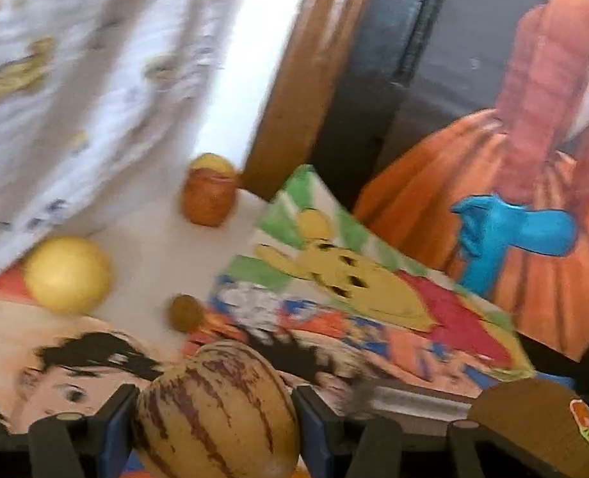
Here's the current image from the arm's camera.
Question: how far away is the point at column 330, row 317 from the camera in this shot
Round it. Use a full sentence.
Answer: Judging by eye, the point at column 330, row 317 is 42 cm from the camera.

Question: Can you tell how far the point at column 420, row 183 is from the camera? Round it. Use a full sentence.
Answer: In camera coordinates, the point at column 420, row 183 has a depth of 81 cm.

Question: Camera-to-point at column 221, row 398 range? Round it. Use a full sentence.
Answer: Judging by eye, the point at column 221, row 398 is 12 cm from the camera.

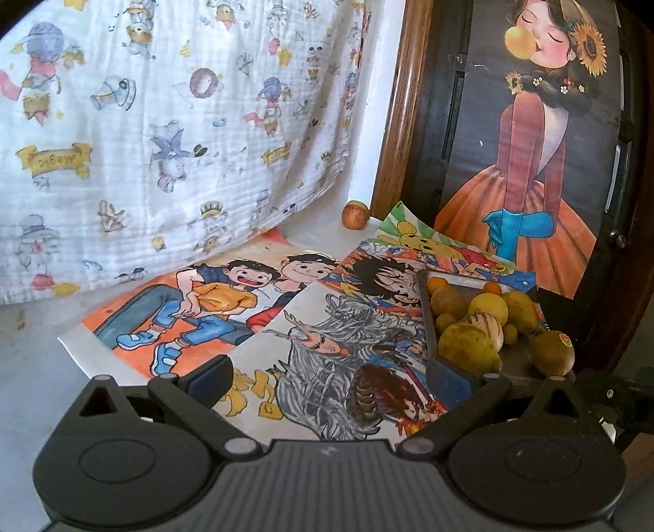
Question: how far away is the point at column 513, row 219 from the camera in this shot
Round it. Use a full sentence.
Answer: Judging by eye, the point at column 513, row 219 is 85 cm from the camera.

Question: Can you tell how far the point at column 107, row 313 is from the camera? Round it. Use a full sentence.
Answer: In camera coordinates, the point at column 107, row 313 has a depth of 25 cm.

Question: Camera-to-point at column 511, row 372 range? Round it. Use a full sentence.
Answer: Judging by eye, the point at column 511, row 372 is 29 cm from the camera.

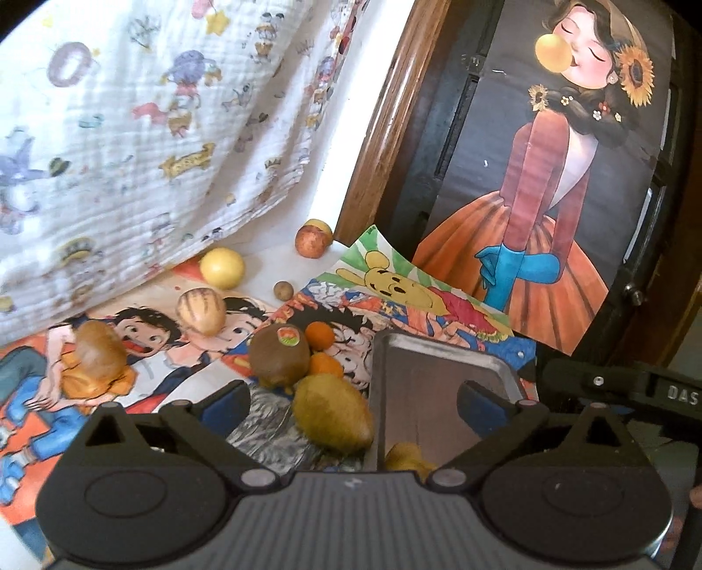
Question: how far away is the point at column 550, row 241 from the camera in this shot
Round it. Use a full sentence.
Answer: Judging by eye, the point at column 550, row 241 is 77 cm from the camera.

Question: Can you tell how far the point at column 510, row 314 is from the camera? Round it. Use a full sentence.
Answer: In camera coordinates, the point at column 510, row 314 has a depth of 87 cm.

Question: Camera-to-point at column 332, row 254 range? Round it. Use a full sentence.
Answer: Judging by eye, the point at column 332, row 254 is 67 cm from the camera.

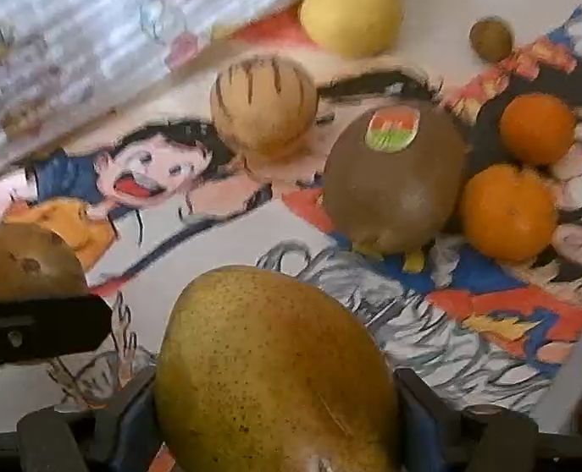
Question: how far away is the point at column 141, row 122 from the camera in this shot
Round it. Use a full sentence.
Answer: Judging by eye, the point at column 141, row 122 is 36 cm from the camera.

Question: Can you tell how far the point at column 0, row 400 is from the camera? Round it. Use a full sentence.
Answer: In camera coordinates, the point at column 0, row 400 has a depth of 22 cm.

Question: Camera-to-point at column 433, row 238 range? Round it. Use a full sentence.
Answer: Judging by eye, the point at column 433, row 238 is 23 cm from the camera.

